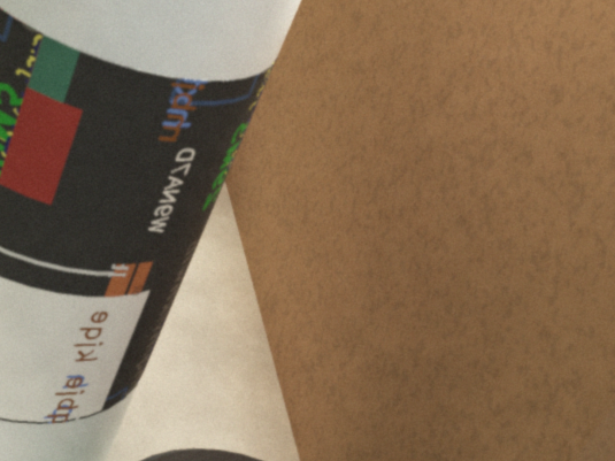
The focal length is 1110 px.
From the lens, pixel (302, 412) is about 16.3 inches away.
From where the picture was taken, pixel (356, 421) is about 14.6 inches away.
In camera coordinates, pixel (513, 300) has a depth of 11.9 inches.
The scene depth at pixel (218, 0) is 9.9 inches.
